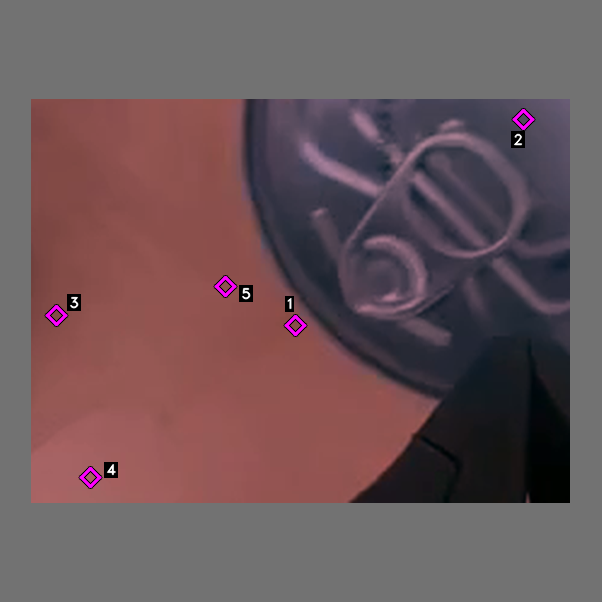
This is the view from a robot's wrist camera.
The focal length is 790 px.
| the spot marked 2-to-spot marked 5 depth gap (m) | 0.024 |
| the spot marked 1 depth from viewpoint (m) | 0.157 |
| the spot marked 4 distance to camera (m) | 0.173 |
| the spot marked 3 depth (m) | 0.168 |
